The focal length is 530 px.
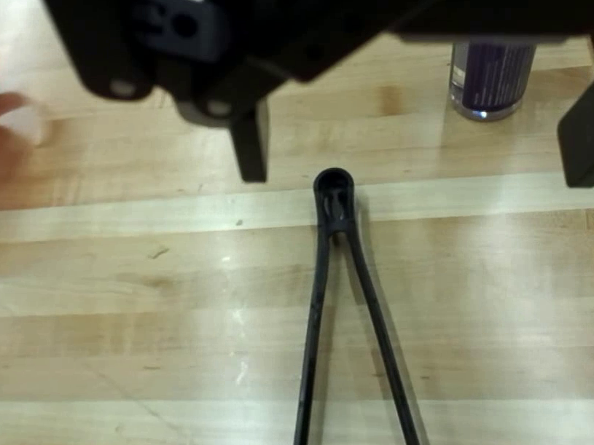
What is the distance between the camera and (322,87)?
322 mm

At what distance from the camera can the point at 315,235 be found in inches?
11.11

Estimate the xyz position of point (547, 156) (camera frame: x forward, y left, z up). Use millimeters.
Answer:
(276, -130, 34)

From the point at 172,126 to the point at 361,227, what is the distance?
13.7 cm

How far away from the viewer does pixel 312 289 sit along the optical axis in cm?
27.0

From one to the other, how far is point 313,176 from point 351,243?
51 mm

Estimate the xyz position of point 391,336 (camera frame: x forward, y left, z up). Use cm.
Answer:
(25.3, -4.5, -5.4)

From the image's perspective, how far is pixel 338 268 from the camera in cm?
27.3

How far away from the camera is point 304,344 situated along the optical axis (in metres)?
0.26

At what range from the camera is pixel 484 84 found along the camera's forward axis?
26.9 centimetres

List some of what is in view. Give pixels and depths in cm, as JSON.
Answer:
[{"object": "purple bottle", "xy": [491, 77], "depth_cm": 26.4}]

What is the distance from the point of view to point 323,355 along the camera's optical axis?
25.7cm

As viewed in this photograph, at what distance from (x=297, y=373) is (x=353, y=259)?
6.2 cm

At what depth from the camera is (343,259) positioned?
0.899 feet
